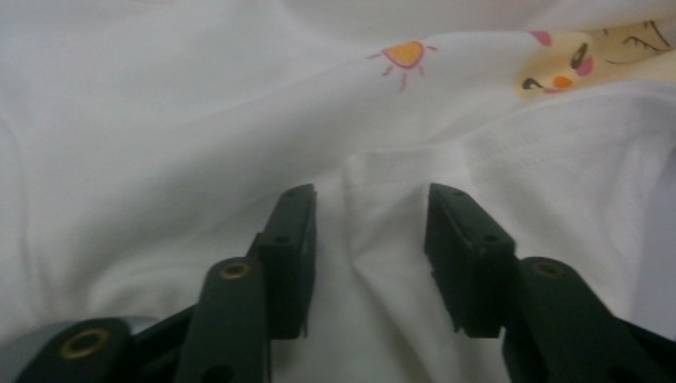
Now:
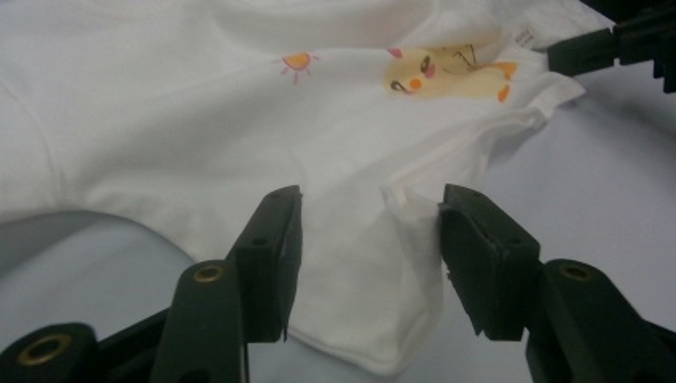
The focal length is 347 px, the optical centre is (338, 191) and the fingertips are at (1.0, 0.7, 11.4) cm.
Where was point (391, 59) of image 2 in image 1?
[536, 48]
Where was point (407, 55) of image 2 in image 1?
[558, 40]
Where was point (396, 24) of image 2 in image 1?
out of view
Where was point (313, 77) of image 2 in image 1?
[426, 78]
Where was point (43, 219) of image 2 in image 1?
[25, 337]
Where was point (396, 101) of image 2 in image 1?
[531, 104]
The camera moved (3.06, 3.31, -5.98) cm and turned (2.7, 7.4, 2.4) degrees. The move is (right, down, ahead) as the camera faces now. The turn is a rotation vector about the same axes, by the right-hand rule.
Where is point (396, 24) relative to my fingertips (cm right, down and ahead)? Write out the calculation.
Match in image 1: out of view, so can't triangulate
Depth ≈ 23.6 cm
Right of the camera = (x − centre x) × depth ÷ focal length = (396 − 338) × 23.6 ÷ 347 = 3.9 cm
Down from the camera = (y − centre y) × depth ÷ focal length = (24 − 191) × 23.6 ÷ 347 = -11.4 cm
From the fingertips = (right, down, depth) − fingertips = (3.9, -11.4, 23.6) − (1.0, 0.7, 11.4) = (2.9, -12.1, 12.2) cm
Between the fingers? no
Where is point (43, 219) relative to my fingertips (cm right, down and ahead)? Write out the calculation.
Match in image 1: (25, 337)
Lens distortion: small
Corrected for the turn = (25, 337) rotated by (-2.7, -7.4, -2.4) degrees = (-69, 396)
Shift in y = 396 − 219 = 177 px
Pixels from centre = 396 − 191 = 205 px
Depth = (focal length × move down − pixels from centre × move ahead) ÷ shift = (347 × 3.31 − 205 × (-5.98)) ÷ 177 = (1148.57 − (-1225.9)) ÷ 177 = 2374.47 ÷ 177 = 13.4 cm
Right of the camera = (x − centre x) × depth ÷ focal length = (43 − 338) × 13.4 ÷ 347 = -11.4 cm
Down from the camera = (y − centre y) × depth ÷ focal length = (219 − 191) × 13.4 ÷ 347 = 1.1 cm
From the fingertips = (right, down, depth) − fingertips = (-11.4, 1.1, 13.4) − (1.0, 0.7, 11.4) = (-12.4, 0.4, 2.0) cm
Between the fingers? no
